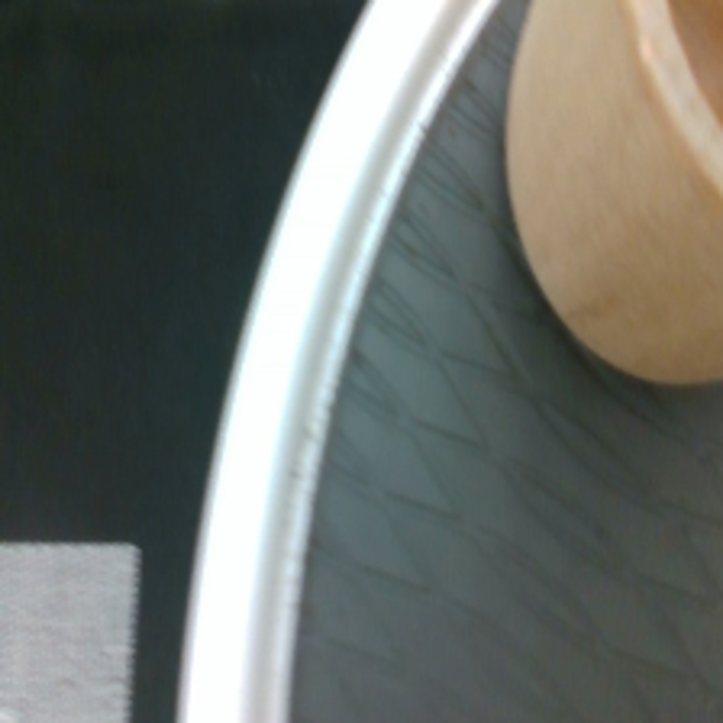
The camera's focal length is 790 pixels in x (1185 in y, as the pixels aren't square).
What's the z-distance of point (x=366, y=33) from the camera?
About 147 millimeters.
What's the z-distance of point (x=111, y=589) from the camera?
About 317 millimeters.
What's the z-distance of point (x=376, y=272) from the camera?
About 149 millimeters.
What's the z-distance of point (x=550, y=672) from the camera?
About 145 millimeters.
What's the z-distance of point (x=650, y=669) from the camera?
About 146 millimeters.
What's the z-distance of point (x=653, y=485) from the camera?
About 149 millimeters.
